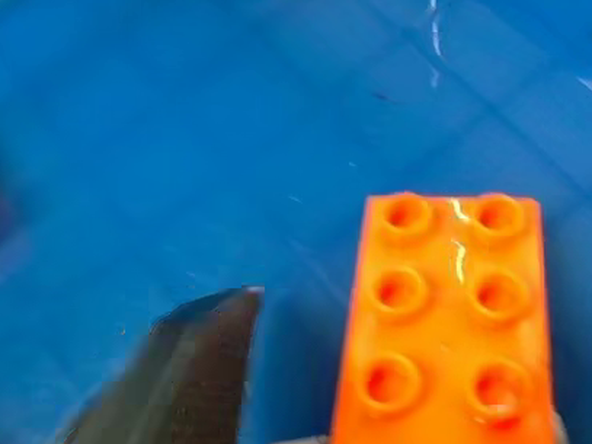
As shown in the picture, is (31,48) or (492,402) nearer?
(492,402)

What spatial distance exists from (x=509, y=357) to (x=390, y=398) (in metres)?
0.019

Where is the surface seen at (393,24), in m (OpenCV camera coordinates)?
(0.024, -0.047, 0.139)

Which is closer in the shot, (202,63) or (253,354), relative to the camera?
(253,354)

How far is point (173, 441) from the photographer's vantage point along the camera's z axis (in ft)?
0.213

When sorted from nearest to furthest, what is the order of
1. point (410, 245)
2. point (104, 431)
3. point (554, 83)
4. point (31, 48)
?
point (104, 431)
point (410, 245)
point (554, 83)
point (31, 48)

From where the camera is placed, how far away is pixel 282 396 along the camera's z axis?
10.4 centimetres

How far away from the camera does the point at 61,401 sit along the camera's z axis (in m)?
0.114

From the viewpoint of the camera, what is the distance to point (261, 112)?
13.4 centimetres

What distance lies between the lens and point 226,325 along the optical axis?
82 millimetres

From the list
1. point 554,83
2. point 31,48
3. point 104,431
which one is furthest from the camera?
point 31,48

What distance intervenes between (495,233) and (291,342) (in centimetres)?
4.3

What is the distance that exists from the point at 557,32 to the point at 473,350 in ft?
0.275

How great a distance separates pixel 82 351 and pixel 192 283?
0.026m

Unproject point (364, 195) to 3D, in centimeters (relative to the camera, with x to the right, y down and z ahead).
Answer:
(1.4, -0.5, 12.1)

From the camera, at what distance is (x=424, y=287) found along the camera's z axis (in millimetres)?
89

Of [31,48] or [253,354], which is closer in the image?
[253,354]

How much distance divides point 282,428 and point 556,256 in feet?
0.200

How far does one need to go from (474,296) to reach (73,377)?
0.261 ft

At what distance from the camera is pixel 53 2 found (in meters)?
0.163

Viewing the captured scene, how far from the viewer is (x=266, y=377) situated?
0.349 ft

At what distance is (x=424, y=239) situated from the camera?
96 mm

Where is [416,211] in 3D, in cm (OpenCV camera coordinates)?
(2.1, -0.2, 10.1)
